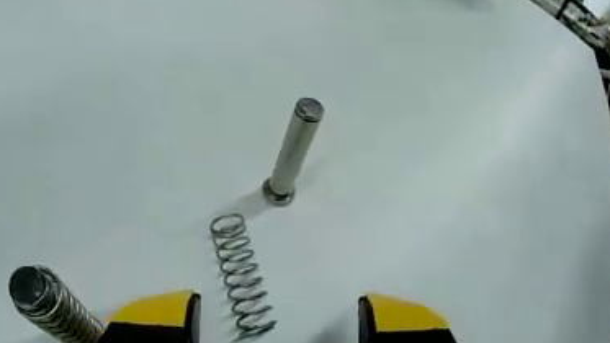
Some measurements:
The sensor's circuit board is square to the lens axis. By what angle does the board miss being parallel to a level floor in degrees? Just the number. 43
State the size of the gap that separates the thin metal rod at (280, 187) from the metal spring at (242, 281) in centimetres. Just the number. 2
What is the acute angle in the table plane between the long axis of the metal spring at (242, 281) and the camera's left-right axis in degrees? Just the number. 70
